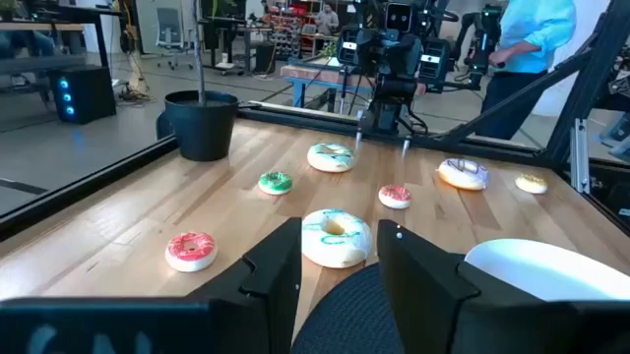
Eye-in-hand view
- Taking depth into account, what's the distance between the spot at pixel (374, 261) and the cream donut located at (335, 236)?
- 6 centimeters
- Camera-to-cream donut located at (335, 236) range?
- 34 centimeters
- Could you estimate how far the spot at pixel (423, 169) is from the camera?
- 61 centimeters
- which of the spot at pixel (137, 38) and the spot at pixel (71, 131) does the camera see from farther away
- the spot at pixel (137, 38)
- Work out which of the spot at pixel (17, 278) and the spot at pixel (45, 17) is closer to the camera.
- the spot at pixel (17, 278)
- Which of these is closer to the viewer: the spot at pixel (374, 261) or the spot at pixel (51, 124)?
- the spot at pixel (374, 261)
